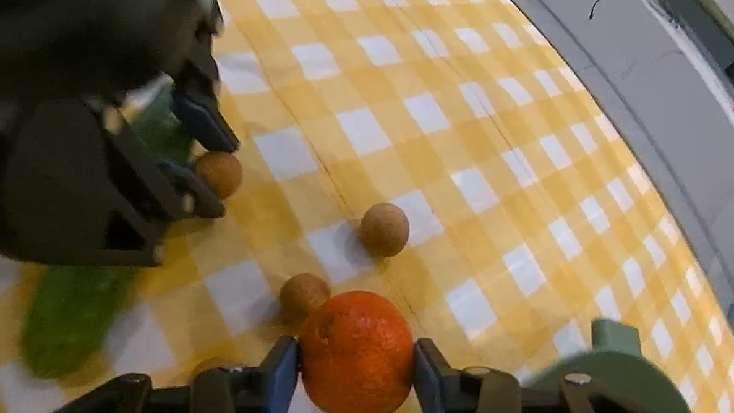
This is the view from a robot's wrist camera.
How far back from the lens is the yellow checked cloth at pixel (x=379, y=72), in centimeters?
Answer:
31.3
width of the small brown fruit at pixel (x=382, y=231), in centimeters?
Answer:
2.6
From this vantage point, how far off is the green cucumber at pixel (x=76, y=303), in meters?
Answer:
0.156
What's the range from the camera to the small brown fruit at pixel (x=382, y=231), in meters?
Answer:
0.239
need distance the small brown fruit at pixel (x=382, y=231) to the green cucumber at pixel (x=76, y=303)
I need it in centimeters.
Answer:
15.0
